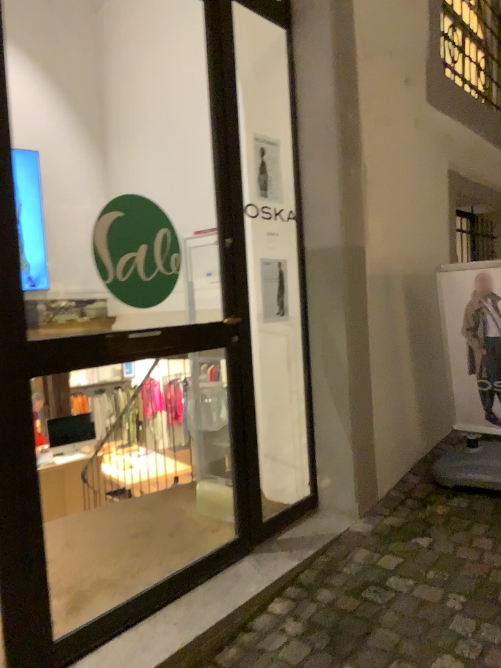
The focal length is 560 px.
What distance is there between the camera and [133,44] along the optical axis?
4.41m

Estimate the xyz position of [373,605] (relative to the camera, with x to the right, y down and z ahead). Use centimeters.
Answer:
(45, 100, 201)

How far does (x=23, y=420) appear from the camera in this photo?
5.29 ft

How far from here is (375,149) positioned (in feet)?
9.39

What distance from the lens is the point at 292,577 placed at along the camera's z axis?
87.8 inches

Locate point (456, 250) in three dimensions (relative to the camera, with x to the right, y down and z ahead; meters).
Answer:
(1.53, -0.56, 4.12)

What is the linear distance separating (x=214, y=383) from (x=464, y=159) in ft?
7.87

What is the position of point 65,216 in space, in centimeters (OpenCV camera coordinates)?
(-151, -91, 460)

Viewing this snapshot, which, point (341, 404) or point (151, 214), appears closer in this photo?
point (151, 214)

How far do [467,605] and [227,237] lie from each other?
169 cm

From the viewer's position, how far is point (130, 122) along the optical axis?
177 inches

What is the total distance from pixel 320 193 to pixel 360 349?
779mm

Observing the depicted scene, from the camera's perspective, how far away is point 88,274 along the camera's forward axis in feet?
15.6

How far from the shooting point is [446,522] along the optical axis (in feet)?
8.25

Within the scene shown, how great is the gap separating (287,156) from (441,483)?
1.85m

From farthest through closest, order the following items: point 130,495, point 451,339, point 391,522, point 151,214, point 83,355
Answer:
point 130,495 → point 451,339 → point 391,522 → point 151,214 → point 83,355

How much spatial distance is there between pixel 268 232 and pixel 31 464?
5.82 feet

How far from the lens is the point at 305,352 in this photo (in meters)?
2.77

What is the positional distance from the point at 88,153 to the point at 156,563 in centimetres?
358

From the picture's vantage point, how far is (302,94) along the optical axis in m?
2.70

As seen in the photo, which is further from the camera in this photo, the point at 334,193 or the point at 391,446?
the point at 391,446

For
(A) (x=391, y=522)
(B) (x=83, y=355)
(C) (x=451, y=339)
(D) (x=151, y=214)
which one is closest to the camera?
(B) (x=83, y=355)

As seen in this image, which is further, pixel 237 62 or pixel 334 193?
pixel 237 62
